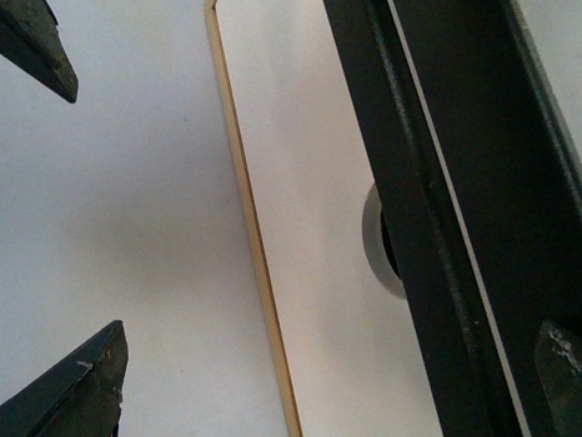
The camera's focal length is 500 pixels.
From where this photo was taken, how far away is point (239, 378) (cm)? Approximately 23.0 centimetres.
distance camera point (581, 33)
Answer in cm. Approximately 9.8 centimetres.
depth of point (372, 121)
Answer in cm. Approximately 10.7 centimetres.
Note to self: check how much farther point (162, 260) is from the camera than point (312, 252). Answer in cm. Approximately 3.4 centimetres.
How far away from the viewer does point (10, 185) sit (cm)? Approximately 21.5 centimetres.
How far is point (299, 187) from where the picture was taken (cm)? Approximately 20.4 centimetres.
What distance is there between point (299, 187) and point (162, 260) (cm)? Approximately 7.7 centimetres.
